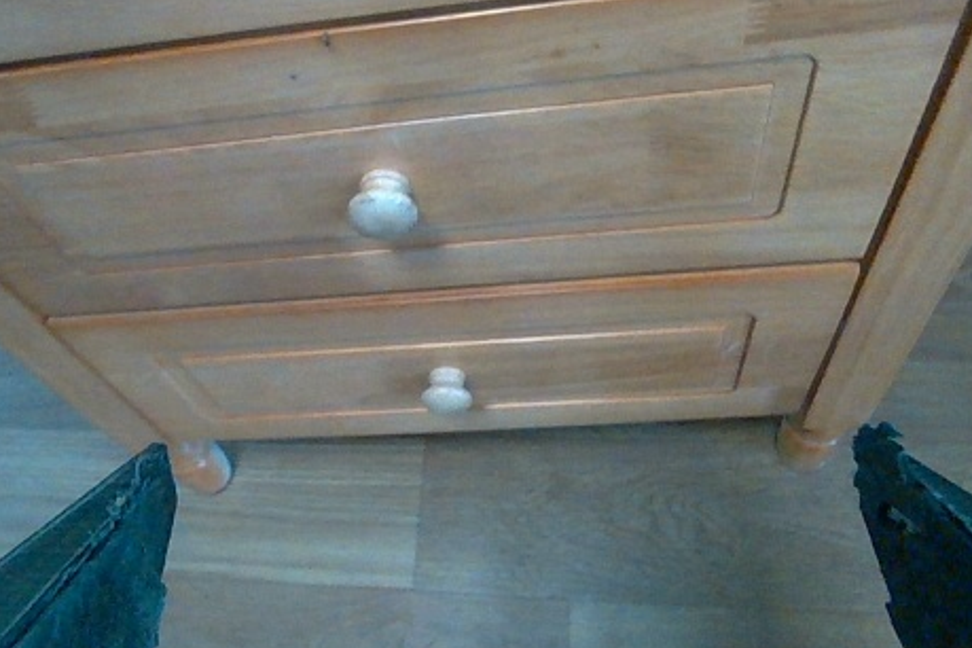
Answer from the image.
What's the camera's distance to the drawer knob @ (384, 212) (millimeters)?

Approx. 296 millimeters.

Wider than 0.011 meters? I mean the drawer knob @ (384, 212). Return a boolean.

True

